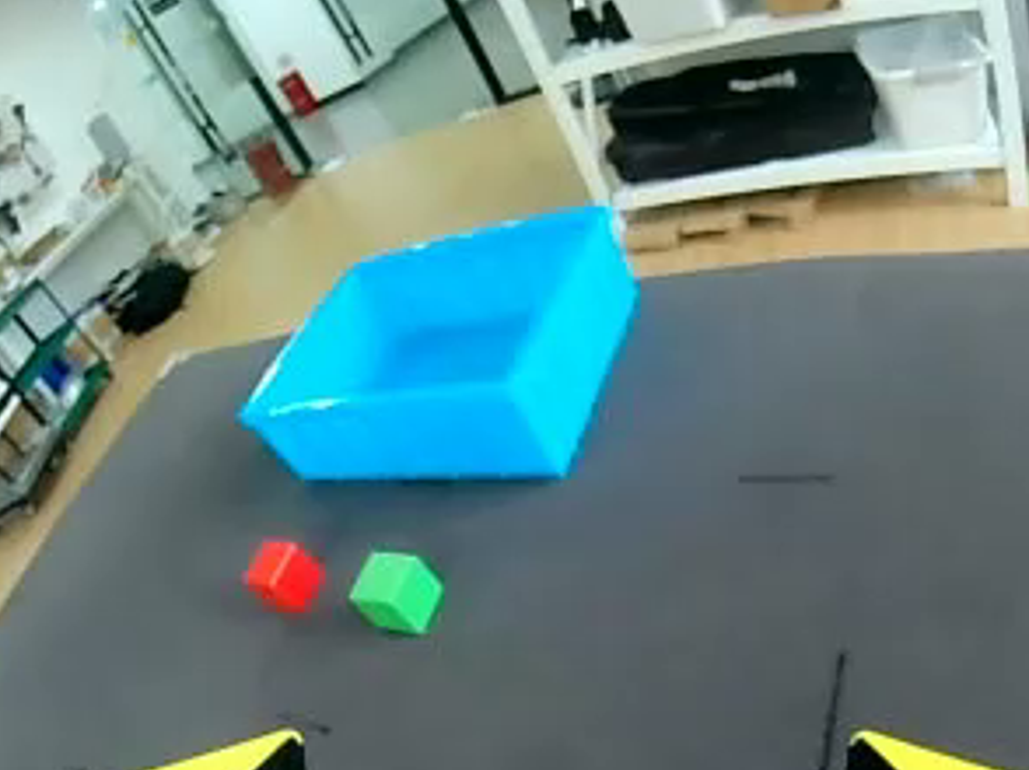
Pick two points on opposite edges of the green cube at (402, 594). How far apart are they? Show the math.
Real size ~ 4.6 cm
Opposite edges: (358, 572), (437, 611)
Size in the image = sqrt((437 - 358)**2 + (611 - 572)**2) = 88 px
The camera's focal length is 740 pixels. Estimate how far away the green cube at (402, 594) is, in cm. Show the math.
Depth = focal length * real size / size in the image = 740 * 4.6 / 88 = 38.7 cm
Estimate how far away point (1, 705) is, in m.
0.487
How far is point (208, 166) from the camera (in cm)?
398.2
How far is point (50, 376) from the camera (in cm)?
312.4
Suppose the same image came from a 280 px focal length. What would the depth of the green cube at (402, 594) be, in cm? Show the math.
Depth = focal length * real size / size in the image = 280 * 4.6 / 88 = 14.6 cm
